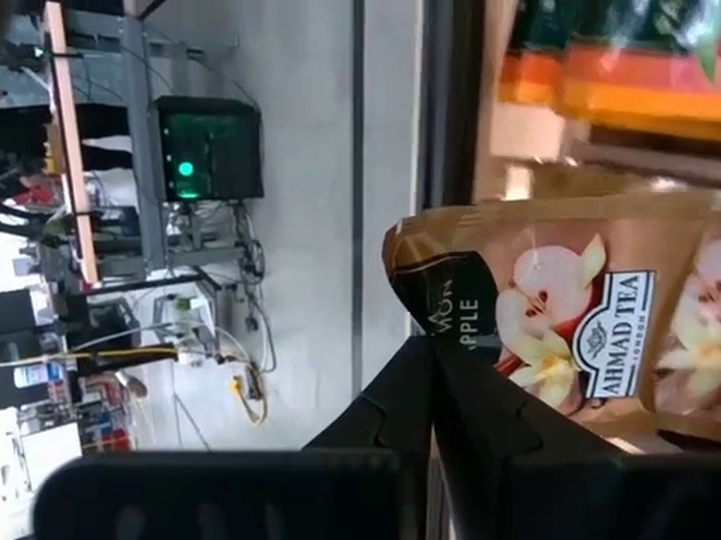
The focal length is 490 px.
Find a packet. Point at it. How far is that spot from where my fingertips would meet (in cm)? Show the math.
Where the fingertips would meet: pixel (434, 360), depth ≈ 11.0 cm
Packet: pixel (533, 278), depth ≈ 10.8 cm
Forward = object depth - fingertip depth = 10.8 - 11.0 = -0.2 cm
Right of the fingertips ≈ 2.2 cm
Down from the fingertips ≈ -1.8 cm
Straight-line distance = √(forward² + right² + down²) = √((-0.2)² + 2.2² + (-1.8)²) = 2.8 cm
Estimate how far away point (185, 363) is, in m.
3.779
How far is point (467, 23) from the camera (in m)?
0.213
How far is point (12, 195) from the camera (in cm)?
249.7
